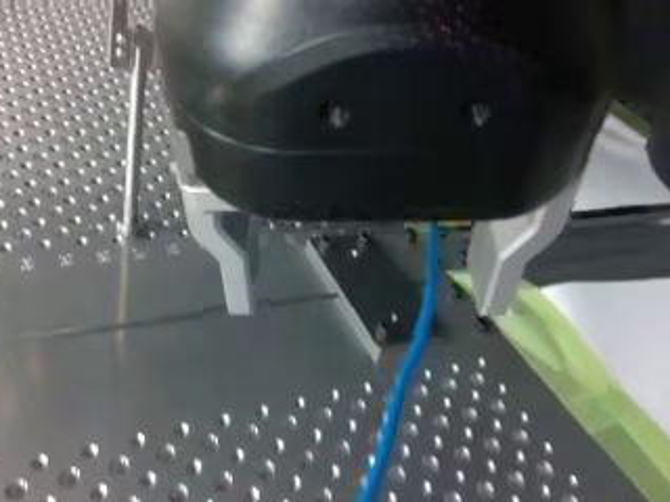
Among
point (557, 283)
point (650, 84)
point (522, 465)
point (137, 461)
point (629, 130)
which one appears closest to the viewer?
point (137, 461)

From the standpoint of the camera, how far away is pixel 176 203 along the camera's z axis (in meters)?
0.42

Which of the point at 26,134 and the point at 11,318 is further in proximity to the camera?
the point at 26,134

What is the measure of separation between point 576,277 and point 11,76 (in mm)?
458

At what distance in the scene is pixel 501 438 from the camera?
0.34 metres

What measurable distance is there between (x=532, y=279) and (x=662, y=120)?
0.36 m

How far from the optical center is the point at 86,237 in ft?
1.22

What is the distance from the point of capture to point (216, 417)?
11.76 inches

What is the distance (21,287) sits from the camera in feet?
1.08

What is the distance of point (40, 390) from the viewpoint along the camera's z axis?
286mm

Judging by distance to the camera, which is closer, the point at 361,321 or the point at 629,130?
the point at 361,321

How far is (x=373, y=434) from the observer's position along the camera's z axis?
0.32 m

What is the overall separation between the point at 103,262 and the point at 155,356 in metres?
0.08

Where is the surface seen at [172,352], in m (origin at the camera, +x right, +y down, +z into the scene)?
(-0.083, 0.052, 0.323)

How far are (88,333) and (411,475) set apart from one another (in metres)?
0.17

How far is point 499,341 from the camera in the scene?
39.6 centimetres

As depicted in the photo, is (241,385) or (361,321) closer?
(241,385)

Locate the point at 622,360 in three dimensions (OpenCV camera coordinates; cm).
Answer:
(18.4, 7.1, 41.2)

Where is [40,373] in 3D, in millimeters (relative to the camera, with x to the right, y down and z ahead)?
(-137, 57, 293)

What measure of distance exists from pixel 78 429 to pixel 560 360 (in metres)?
0.28

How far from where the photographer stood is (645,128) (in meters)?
0.79

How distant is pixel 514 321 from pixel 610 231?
0.20 meters

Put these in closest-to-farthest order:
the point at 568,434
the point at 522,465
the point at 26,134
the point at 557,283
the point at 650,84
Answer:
1. the point at 522,465
2. the point at 568,434
3. the point at 26,134
4. the point at 557,283
5. the point at 650,84
